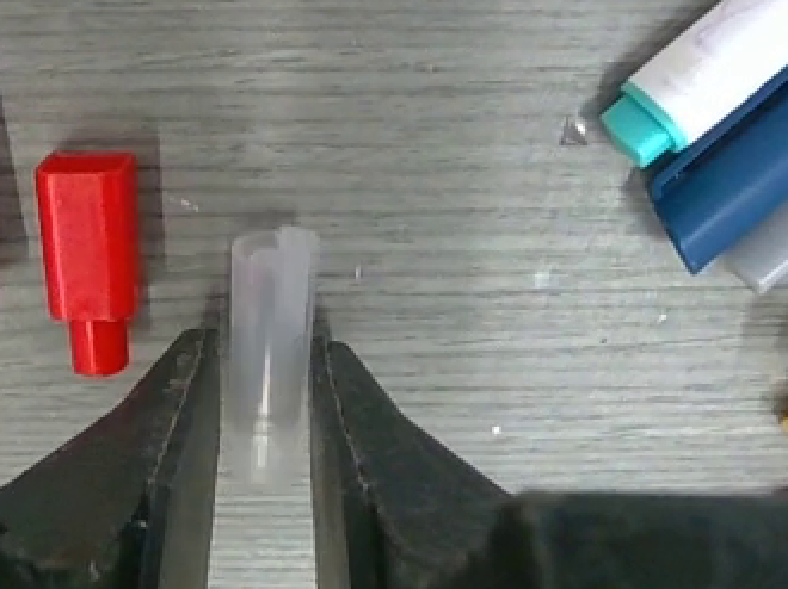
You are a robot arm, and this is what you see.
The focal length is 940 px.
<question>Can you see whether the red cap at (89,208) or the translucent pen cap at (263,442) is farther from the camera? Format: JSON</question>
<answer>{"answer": "translucent pen cap"}</answer>
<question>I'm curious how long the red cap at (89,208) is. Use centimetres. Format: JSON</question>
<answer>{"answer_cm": 3.5}</answer>
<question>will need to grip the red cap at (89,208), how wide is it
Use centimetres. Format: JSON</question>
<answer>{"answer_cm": 1.4}</answer>
